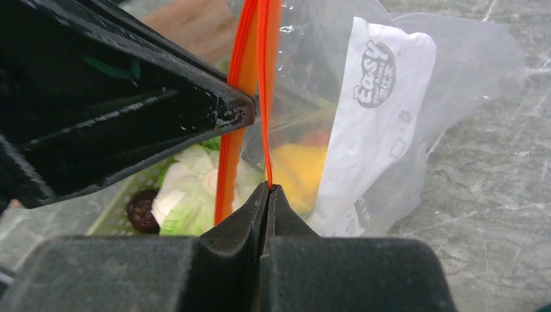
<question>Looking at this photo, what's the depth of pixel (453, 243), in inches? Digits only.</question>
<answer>13.3</answer>
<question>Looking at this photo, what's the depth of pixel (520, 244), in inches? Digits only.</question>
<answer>12.9</answer>
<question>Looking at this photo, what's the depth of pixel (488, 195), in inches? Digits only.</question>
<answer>13.7</answer>
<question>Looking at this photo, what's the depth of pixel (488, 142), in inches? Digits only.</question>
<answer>14.4</answer>
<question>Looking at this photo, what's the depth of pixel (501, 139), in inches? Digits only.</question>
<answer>14.4</answer>
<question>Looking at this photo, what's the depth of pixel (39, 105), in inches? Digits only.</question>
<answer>3.3</answer>
